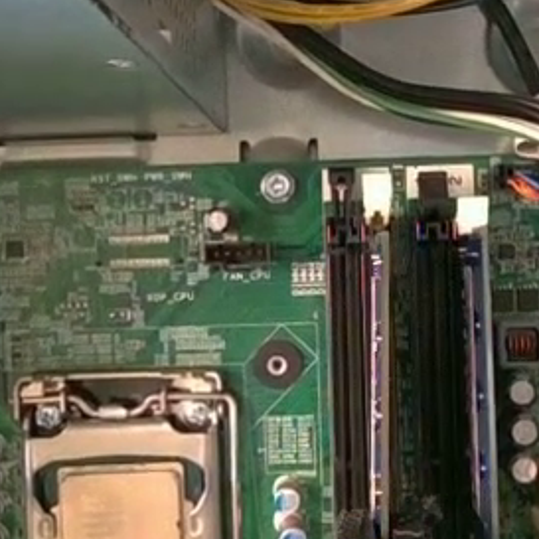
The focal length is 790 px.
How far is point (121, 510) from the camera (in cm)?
18.5
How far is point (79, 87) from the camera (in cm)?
14.3
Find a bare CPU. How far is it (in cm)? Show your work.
Location: (117, 522)
Edges: (56, 533), (186, 533)
Size in the image = 186 - 56 = 130 px
Actual size: about 3.1 cm
Depth = focal length * actual size / size in the image = 790 * 3.1 / 130 = 18.8 cm
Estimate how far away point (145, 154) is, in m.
0.20
